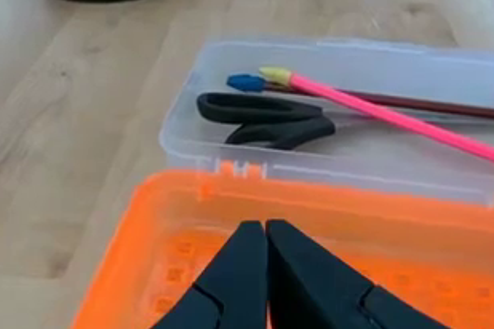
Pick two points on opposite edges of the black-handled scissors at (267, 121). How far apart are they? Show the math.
True span ≈ 7.8 cm
Endpoints: (202, 115), (334, 129)
Apparent span = √((334 − 202)² + (129 − 115)²) = 133 px
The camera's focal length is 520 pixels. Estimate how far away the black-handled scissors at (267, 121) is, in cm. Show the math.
Depth = focal length × true span / apparent span = 520 × 7.8 / 133 = 30.5 cm
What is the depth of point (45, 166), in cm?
30.6
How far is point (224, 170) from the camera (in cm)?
24.5
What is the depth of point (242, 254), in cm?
8.7
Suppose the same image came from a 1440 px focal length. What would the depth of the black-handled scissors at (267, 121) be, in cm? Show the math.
Depth = focal length × true span / apparent span = 1440 × 7.8 / 133 = 84.5 cm
